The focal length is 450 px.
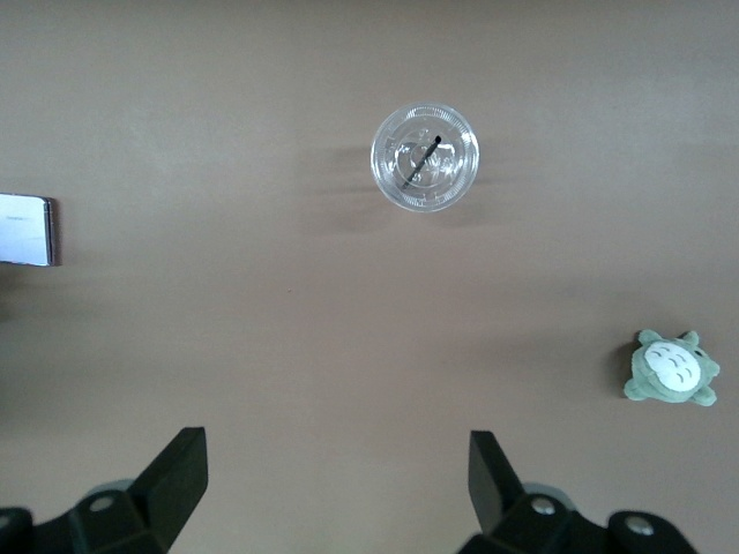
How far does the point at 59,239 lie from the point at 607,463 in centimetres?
79.1

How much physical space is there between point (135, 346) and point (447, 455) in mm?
447

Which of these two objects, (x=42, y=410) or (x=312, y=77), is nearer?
(x=312, y=77)

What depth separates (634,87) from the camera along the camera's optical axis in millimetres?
526

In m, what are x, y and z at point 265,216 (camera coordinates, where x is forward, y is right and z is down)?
(0.559, -0.134, -0.078)

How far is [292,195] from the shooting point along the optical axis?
0.553m

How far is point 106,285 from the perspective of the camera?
57.7cm

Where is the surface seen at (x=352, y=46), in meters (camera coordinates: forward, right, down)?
(0.521, -0.023, -0.272)

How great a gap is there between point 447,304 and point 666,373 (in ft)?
0.880

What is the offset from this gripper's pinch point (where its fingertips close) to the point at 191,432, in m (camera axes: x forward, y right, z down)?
(-0.022, -0.047, -0.011)

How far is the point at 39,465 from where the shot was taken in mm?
625

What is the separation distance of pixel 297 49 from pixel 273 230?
0.216m

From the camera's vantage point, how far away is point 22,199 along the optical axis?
1.771 feet

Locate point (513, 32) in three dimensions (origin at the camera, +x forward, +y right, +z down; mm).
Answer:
(517, 164, -287)

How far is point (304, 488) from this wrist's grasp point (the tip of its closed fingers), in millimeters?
527

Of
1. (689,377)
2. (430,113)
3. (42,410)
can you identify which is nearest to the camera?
(430,113)

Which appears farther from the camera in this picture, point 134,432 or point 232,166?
point 134,432

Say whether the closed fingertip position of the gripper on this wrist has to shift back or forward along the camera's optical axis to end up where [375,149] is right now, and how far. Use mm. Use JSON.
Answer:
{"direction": "forward", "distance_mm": 248}

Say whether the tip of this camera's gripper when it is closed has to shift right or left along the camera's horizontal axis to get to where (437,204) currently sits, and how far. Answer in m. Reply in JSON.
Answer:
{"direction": "right", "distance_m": 0.071}

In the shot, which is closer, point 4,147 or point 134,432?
point 4,147

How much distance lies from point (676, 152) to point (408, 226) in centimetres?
33.8

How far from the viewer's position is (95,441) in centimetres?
61.8

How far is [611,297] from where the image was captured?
0.572m

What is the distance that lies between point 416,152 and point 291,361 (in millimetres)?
323

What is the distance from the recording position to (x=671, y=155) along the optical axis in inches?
21.24

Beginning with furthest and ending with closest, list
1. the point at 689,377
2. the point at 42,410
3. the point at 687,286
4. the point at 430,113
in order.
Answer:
the point at 42,410 → the point at 687,286 → the point at 689,377 → the point at 430,113

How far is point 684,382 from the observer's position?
0.516 metres
